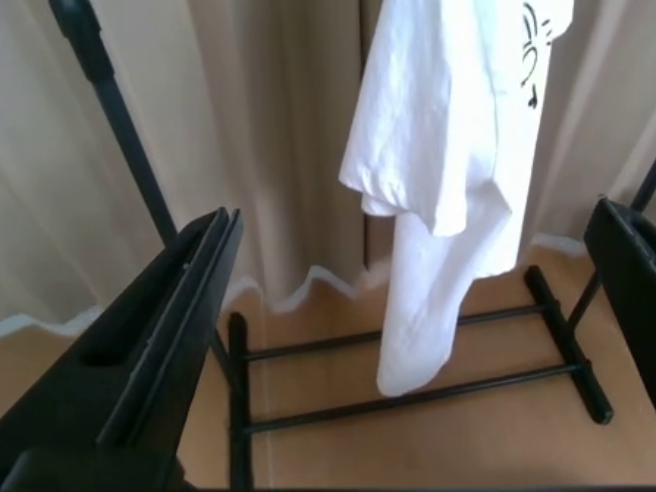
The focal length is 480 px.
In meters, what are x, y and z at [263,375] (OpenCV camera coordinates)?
(-0.141, 0.290, 1.104)

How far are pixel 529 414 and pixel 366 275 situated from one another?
1.572 feet

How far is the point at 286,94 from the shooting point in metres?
0.818

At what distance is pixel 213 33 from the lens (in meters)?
0.693

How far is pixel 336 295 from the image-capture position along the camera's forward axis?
1.228 metres

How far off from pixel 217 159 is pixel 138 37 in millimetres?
247

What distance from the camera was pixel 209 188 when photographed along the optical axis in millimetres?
946

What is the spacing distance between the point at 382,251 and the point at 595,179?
53.4 cm

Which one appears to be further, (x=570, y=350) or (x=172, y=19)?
(x=570, y=350)

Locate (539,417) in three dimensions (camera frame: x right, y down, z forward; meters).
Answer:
(0.446, 0.363, 0.972)

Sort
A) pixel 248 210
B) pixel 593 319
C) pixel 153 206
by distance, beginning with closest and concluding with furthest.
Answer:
pixel 153 206 → pixel 248 210 → pixel 593 319

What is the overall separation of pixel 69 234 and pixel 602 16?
3.492 feet

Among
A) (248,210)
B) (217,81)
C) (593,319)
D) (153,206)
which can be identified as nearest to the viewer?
(153,206)

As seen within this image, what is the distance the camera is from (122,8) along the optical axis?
2.183 ft

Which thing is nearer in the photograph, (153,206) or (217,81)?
(153,206)

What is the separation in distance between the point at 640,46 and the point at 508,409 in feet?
2.504

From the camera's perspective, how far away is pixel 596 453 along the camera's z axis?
91.3 centimetres

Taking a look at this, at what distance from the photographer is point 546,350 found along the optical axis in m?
1.069

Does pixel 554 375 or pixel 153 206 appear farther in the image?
pixel 554 375

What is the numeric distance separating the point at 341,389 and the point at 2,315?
0.826m

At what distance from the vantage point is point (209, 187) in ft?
3.090

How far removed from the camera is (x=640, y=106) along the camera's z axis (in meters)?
0.912

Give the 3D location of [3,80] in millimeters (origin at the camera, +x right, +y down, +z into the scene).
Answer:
(-474, -245, 754)
